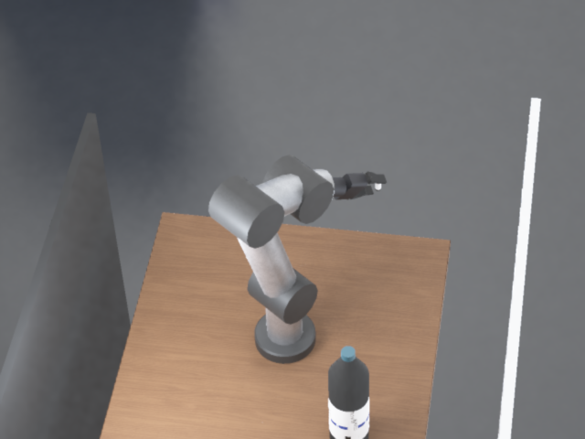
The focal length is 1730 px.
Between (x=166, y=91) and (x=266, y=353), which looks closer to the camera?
(x=266, y=353)

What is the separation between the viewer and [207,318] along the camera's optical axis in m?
4.092

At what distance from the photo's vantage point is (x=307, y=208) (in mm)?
3779

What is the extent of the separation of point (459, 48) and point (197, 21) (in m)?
0.936

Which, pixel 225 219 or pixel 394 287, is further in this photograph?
pixel 394 287

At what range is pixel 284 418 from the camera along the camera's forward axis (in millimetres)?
3895

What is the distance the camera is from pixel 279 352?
397.5 cm

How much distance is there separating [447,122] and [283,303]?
2.089 m

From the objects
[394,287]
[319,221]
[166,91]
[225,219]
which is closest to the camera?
[225,219]

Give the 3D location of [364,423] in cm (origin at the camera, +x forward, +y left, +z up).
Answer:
(377.0, -15.7, -44.6)

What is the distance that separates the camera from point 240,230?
356.1 cm

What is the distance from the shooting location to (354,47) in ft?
19.840

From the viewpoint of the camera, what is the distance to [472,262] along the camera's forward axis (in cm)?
537.6

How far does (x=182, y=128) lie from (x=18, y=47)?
2.401 ft

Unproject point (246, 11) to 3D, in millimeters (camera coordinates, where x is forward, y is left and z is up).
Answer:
(6190, 165, 745)

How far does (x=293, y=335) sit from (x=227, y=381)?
7.36 inches

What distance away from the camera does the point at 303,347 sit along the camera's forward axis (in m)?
3.983
